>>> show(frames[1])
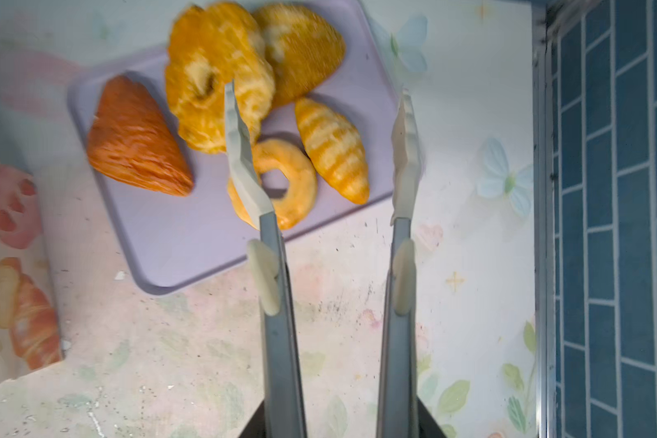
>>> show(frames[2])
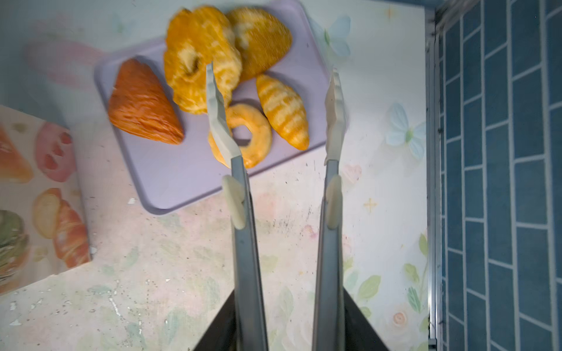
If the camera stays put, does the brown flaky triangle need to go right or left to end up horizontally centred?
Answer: right
